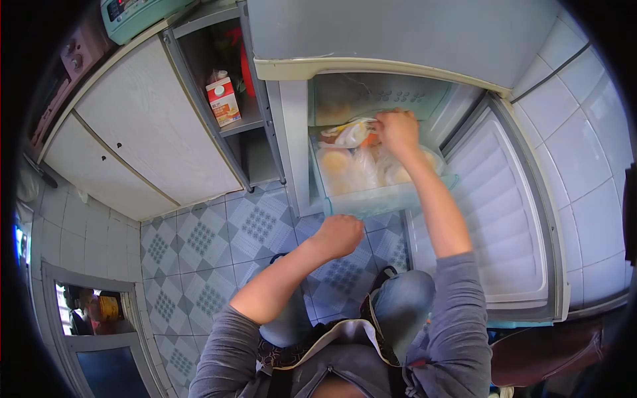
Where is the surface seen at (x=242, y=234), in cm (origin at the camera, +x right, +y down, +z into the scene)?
(-36.4, 9.1, 82.4)

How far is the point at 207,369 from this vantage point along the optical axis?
17.9cm

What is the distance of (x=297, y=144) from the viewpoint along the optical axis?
1.382ft

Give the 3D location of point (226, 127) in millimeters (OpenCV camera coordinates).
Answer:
(-294, -254, 511)

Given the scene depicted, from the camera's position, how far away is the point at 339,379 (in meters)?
0.204

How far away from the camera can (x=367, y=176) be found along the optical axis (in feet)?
1.552

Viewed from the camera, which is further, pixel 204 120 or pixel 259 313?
pixel 204 120

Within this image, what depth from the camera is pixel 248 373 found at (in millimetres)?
207

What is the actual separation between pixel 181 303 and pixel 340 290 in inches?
28.65

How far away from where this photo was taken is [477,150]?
0.373 m

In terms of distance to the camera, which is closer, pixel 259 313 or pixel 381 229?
pixel 259 313

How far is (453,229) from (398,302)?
210 mm

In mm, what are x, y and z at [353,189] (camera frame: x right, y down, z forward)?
(63, -58, 486)

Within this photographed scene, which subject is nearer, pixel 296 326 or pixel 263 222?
pixel 296 326

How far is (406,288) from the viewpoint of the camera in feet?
1.308

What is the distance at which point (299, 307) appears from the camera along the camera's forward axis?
414 millimetres

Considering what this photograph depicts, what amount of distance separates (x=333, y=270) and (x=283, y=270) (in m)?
0.519

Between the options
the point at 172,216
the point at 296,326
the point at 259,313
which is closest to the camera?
the point at 259,313

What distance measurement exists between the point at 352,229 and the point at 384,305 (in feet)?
0.729

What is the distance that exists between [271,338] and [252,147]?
0.796m

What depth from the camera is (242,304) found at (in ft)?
0.988

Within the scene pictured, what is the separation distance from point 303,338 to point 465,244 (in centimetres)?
39.2

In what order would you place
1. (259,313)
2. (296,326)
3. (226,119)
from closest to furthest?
(259,313)
(296,326)
(226,119)
